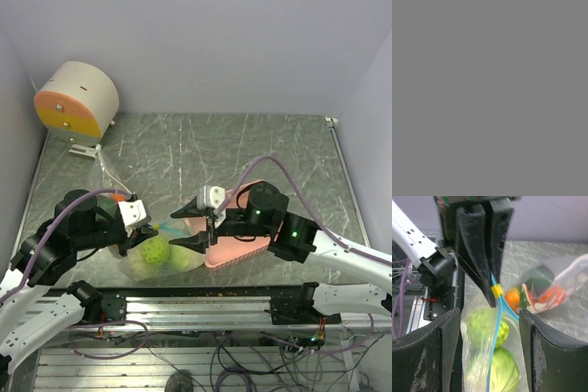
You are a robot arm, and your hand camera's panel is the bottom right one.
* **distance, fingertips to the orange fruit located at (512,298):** 30.4 centimetres
